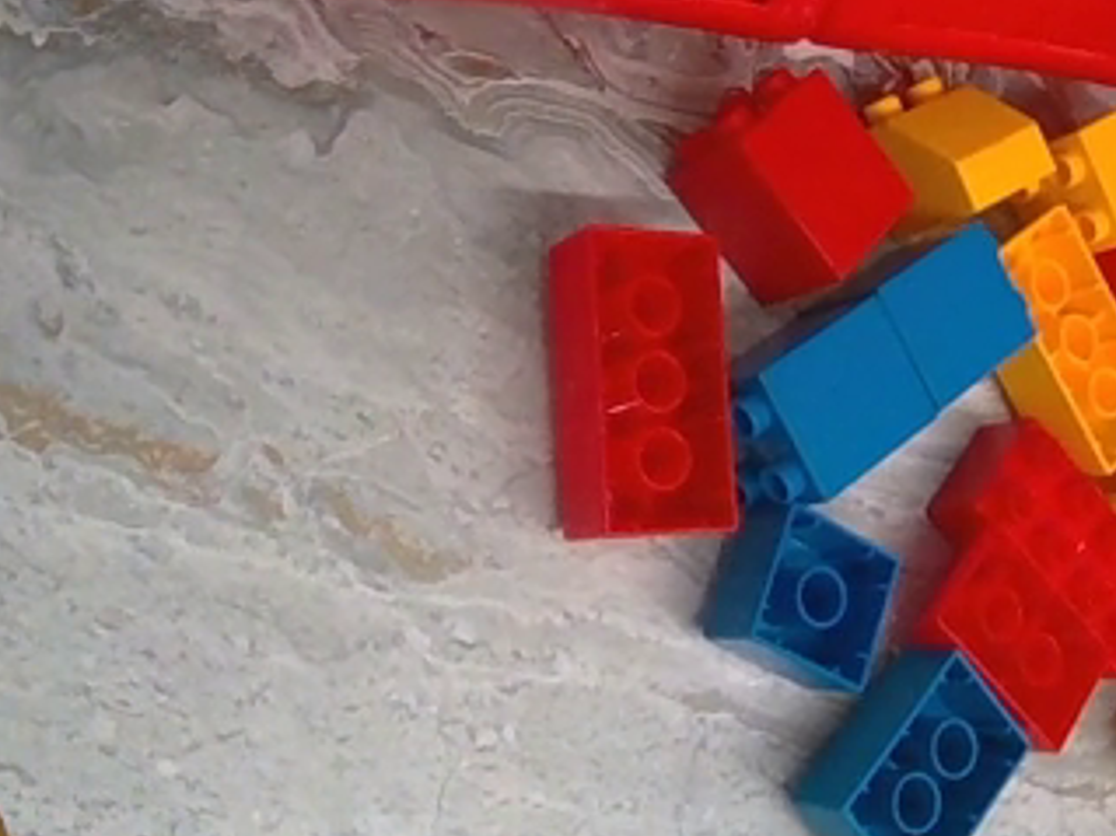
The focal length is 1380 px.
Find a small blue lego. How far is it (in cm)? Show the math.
Pixel: (953, 302)
Endpoints: (924, 248), (992, 370)
Span in pixels = sqrt((992 - 924)^2 + (370 - 248)^2) = 140 px
Actual span ≈ 3.3 cm
Distance = focal length * actual span / span in pixels = 1380 * 3.3 / 140 = 32.5 cm
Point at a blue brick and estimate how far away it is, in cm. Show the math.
Pixel: (897, 792)
Endpoints: (848, 721), (978, 822)
Span in pixels = sqrt((978 - 848)^2 + (822 - 721)^2) = 165 px
Actual span ≈ 3.7 cm
Distance = focal length * actual span / span in pixels = 1380 * 3.7 / 165 = 30.9 cm
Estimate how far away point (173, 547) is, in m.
0.253
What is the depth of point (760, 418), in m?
0.289
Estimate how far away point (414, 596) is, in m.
0.274
